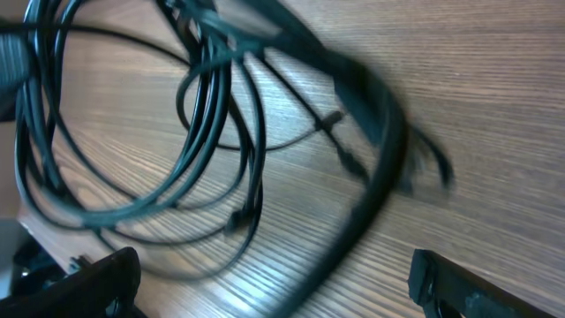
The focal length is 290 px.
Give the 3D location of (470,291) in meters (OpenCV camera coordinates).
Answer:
(0.047, 0.032, 0.069)

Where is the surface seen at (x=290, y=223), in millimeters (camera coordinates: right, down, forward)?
(11, 67, 293)

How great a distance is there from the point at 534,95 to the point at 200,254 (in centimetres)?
36.1

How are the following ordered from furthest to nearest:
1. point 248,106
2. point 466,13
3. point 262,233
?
point 248,106 → point 262,233 → point 466,13

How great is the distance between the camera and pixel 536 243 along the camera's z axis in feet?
0.615

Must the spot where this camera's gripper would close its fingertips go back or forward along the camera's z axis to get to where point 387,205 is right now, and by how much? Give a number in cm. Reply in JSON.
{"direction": "forward", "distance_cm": 14.7}

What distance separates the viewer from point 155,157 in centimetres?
43.2

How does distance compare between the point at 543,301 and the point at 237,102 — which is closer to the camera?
the point at 543,301

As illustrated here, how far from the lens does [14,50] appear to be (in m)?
0.116

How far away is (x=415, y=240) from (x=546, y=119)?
121 millimetres

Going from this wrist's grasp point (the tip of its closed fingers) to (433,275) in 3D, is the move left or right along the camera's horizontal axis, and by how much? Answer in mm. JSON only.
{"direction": "right", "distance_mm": 46}

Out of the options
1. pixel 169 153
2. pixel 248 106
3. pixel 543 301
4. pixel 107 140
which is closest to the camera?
pixel 543 301

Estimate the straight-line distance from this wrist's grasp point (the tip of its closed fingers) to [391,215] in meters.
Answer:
0.173

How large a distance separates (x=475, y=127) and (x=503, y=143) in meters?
0.021

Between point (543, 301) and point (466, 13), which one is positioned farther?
point (466, 13)

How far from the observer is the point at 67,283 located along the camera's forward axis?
0.067m

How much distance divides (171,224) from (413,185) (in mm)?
316

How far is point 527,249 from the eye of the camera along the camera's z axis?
190 millimetres

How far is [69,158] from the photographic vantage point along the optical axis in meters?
0.607

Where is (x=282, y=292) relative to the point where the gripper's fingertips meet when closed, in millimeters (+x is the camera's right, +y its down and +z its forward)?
(3, 102, 197)

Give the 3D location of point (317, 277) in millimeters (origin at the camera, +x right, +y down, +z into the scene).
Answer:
(36, 113, 271)

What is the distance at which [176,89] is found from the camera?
1.369 ft

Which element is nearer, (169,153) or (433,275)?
(433,275)

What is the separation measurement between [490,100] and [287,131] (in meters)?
0.175

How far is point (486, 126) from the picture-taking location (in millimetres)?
207

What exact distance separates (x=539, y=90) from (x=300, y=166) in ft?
0.630

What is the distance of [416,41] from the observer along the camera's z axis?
9.42 inches
